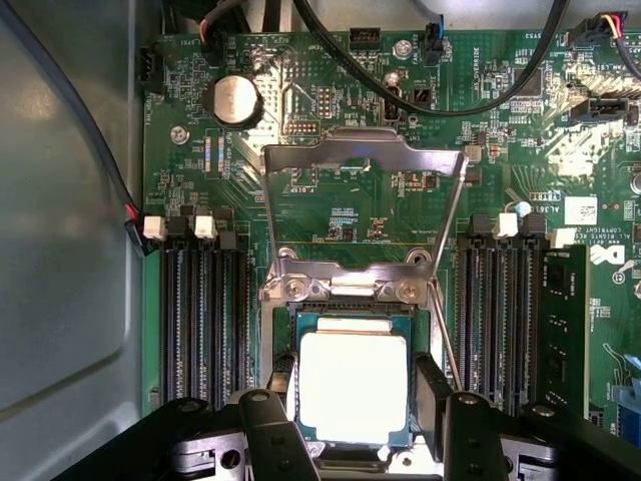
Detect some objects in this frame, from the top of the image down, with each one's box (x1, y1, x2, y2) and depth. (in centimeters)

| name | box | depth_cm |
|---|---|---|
| black cable | [292, 0, 570, 117] | 13.4 |
| black cable | [0, 0, 139, 212] | 11.9 |
| black plastic connector | [567, 11, 628, 48] | 15.2 |
| black plastic connector | [422, 16, 445, 66] | 15.1 |
| black plastic connector | [349, 28, 382, 51] | 16.2 |
| green motherboard | [143, 31, 641, 433] | 16.1 |
| black plastic connector | [139, 44, 165, 95] | 16.1 |
| black plastic connector | [570, 98, 630, 124] | 15.2 |
| metal CPU socket bracket | [259, 127, 469, 386] | 16.1 |
| black plastic connector | [124, 216, 156, 258] | 15.9 |
| black RAM slot | [456, 246, 471, 390] | 16.2 |
| black RAM slot | [504, 249, 519, 416] | 15.9 |
| black RAM slot | [479, 249, 496, 400] | 16.1 |
| black RAM slot | [515, 250, 532, 408] | 15.8 |
| black RAM slot | [186, 251, 204, 398] | 16.7 |
| black RAM slot | [210, 252, 226, 410] | 16.7 |
| black RAM slot | [234, 253, 249, 390] | 16.6 |

